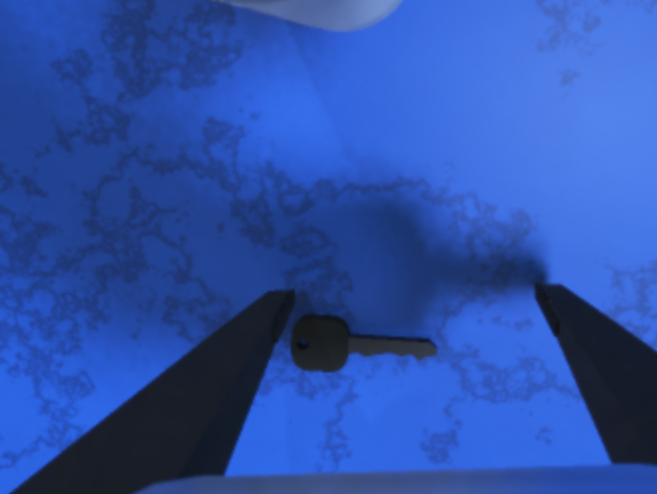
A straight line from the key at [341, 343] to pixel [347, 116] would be 7.7 centimetres long.
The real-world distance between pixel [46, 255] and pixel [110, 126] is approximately 5.2 centimetres.
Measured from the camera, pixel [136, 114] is 17.7 centimetres away.
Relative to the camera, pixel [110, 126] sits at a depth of 18.0 centimetres.
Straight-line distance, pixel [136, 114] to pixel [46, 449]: 13.2 centimetres.
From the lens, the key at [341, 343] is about 18.9 centimetres away.
